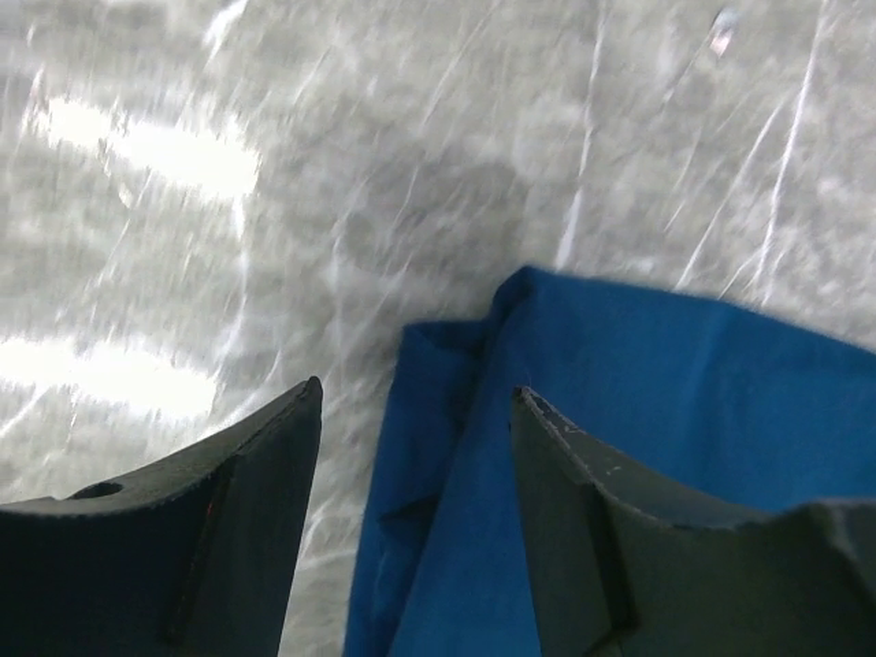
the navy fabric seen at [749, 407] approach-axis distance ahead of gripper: 4.7 cm.
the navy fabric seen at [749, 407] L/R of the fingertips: Right.
